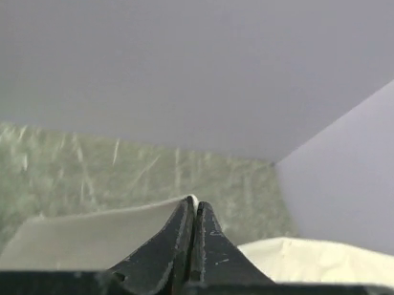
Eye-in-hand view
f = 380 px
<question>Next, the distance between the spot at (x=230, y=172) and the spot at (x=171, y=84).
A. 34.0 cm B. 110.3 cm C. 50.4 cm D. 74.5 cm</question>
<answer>A. 34.0 cm</answer>
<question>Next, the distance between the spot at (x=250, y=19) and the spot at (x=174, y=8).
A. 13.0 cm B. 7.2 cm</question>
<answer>A. 13.0 cm</answer>
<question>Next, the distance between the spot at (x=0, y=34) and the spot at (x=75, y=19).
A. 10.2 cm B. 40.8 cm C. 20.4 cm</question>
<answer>A. 10.2 cm</answer>
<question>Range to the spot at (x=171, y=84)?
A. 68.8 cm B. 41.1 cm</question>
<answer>A. 68.8 cm</answer>
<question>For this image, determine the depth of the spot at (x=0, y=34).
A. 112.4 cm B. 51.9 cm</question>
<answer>B. 51.9 cm</answer>
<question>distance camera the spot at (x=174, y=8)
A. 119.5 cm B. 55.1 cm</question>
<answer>B. 55.1 cm</answer>
